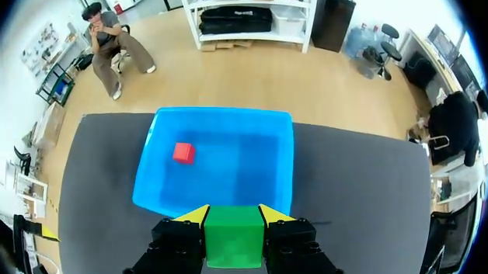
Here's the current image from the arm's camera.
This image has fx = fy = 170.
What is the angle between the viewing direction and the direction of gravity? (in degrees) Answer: 25
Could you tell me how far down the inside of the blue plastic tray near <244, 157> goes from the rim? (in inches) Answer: 3
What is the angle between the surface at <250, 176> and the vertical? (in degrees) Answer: 89
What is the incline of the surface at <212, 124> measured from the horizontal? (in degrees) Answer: 82
